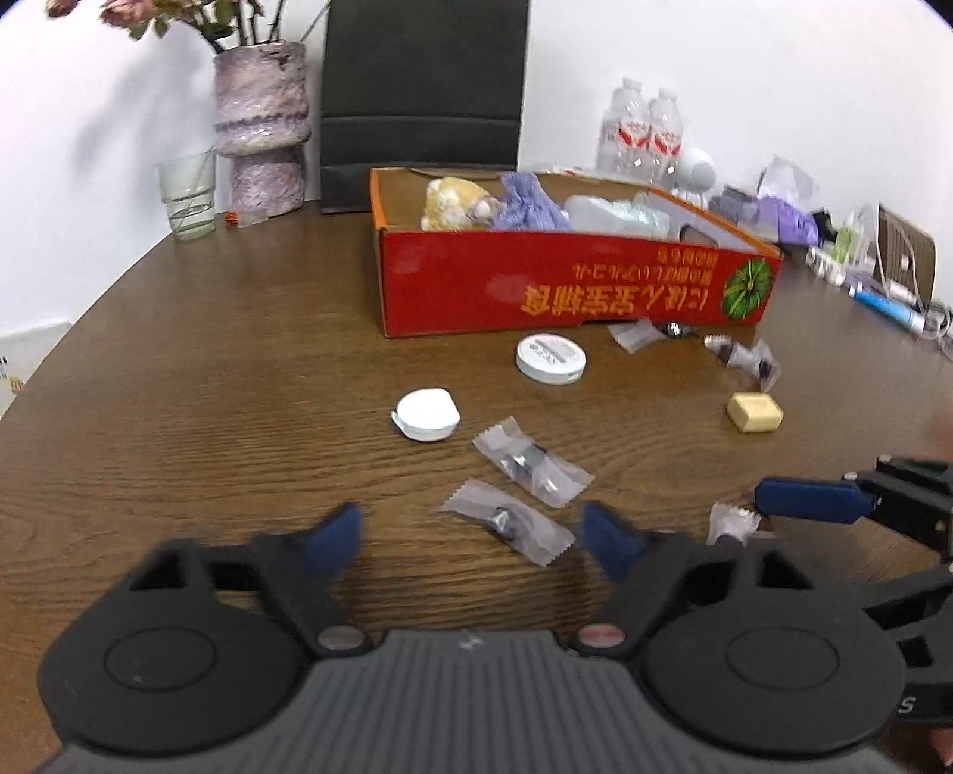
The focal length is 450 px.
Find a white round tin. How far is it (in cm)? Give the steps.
Pixel: (551, 358)
Edge pixels: (516, 357), (586, 362)
Size in pixels = √((586 − 516)² + (362 − 357)²) = 70 px
True size ≈ 4.2 cm
Distance = focal length × true size ÷ size in pixels = 450 × 4.2 ÷ 70 = 27.0 cm
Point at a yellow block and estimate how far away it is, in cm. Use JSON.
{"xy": [755, 412], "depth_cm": 22.3}
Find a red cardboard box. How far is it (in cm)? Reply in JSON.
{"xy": [536, 286], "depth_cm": 27.4}
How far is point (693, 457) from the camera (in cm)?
20.8
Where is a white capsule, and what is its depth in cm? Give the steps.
Pixel: (427, 414)
Edge pixels: (399, 429), (454, 402)
Size in pixels = √((454 − 399)² + (429 − 402)²) = 61 px
True size ≈ 2.9 cm
Distance = focal length × true size ÷ size in pixels = 450 × 2.9 ÷ 61 = 21.4 cm
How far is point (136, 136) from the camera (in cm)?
45.6
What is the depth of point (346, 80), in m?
0.423
